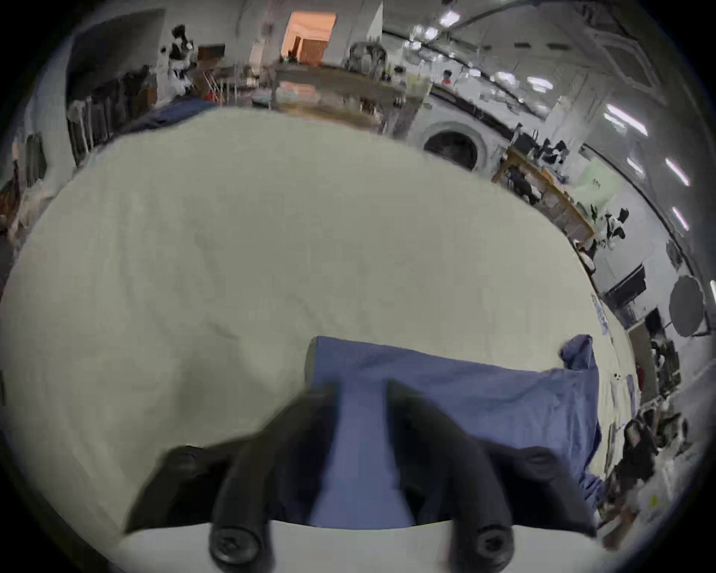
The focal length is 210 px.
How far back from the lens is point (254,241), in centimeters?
Approx. 20.6 cm
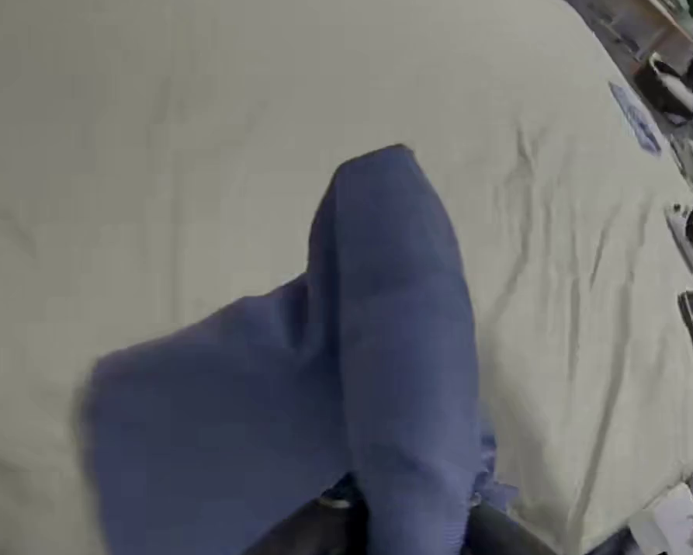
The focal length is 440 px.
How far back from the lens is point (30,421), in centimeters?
Approx. 18.5 cm
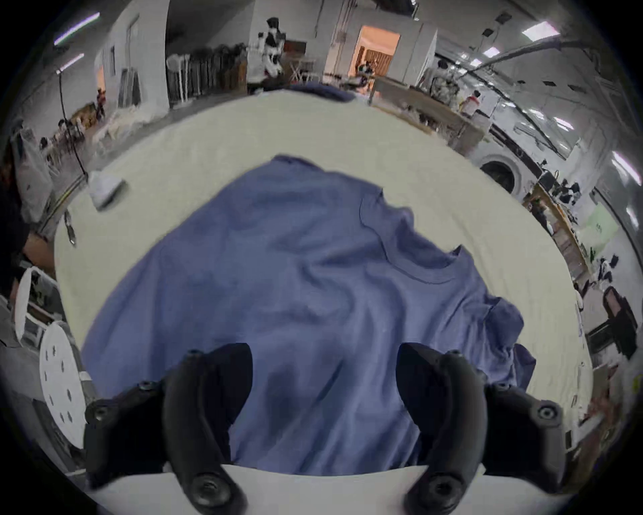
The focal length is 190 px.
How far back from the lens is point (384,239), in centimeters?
Approx. 20.6 cm
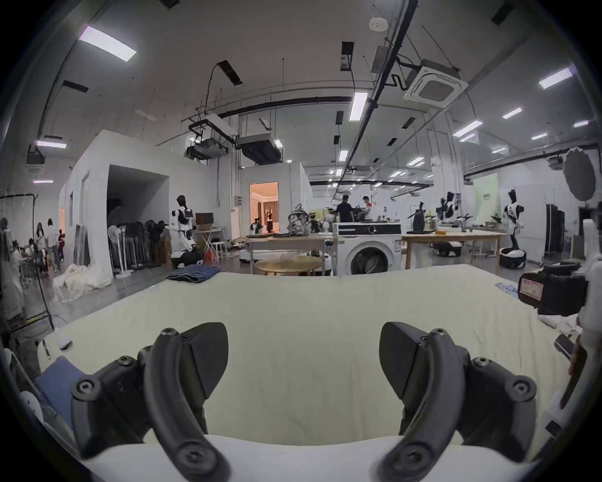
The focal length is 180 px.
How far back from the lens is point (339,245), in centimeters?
Approx. 147.7 cm
